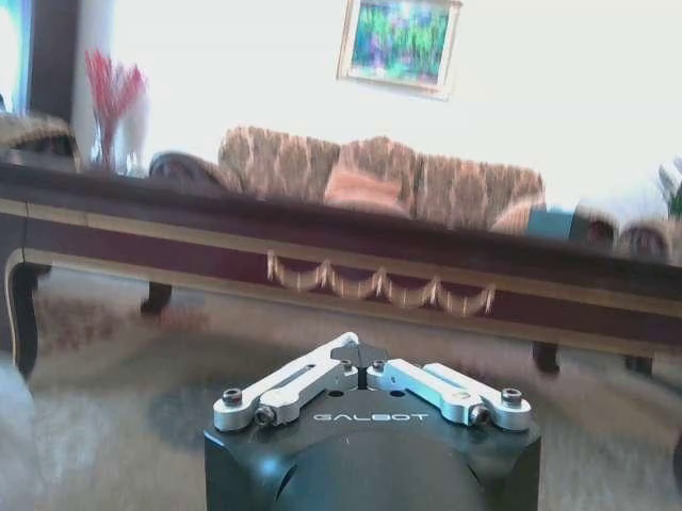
- So how much further back is the spot at pixel (69, 278) than the spot at pixel (239, 243), then? Don't use digits.
- one hundred eight centimetres
- Depth of the spot at pixel (106, 280) minus depth of the spot at pixel (538, 280)? Don't use digits.
- one hundred fifteen centimetres
- How far back from the lens is the spot at pixel (71, 463)? Don't use digits.
- seventy-one centimetres
- Can you tell me whether the spot at pixel (629, 188) or the spot at pixel (143, 241) is closer to the camera?
- the spot at pixel (143, 241)
